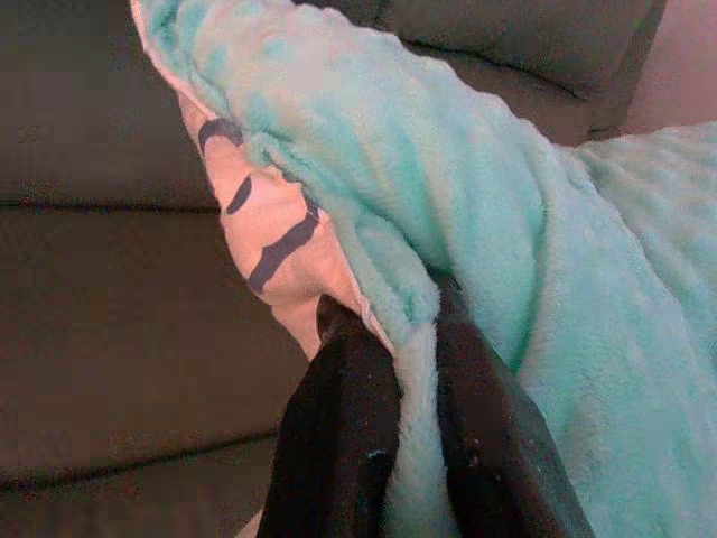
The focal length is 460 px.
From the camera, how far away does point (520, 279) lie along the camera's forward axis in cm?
9.4

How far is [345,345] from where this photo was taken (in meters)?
0.068

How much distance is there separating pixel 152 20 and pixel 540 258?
0.130 metres

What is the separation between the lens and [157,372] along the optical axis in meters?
0.463

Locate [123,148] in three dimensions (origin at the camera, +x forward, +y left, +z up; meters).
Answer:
(0.517, 0.272, 0.137)

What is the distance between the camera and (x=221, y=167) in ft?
0.392

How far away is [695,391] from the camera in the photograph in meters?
0.099

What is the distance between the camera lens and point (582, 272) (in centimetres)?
9.9

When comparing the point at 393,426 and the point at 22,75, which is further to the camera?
the point at 22,75

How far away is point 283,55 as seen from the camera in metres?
0.113

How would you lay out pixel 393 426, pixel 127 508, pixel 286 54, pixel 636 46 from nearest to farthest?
1. pixel 393 426
2. pixel 286 54
3. pixel 127 508
4. pixel 636 46

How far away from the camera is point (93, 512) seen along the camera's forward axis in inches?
16.19

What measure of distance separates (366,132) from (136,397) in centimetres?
44.9

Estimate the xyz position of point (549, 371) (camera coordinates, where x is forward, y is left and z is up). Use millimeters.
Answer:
(87, -36, -20)

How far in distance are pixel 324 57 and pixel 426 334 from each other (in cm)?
7.8

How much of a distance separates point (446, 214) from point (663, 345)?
0.193 feet

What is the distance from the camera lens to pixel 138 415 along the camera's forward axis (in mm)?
449

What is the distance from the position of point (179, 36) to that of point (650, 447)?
156 mm

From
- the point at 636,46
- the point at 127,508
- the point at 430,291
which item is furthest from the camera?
the point at 636,46

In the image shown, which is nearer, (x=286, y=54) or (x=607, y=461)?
(x=607, y=461)

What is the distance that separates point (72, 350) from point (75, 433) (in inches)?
3.06

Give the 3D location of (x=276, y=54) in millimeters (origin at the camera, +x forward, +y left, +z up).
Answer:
(114, 22, 54)

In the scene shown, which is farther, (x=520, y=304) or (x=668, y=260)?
(x=668, y=260)
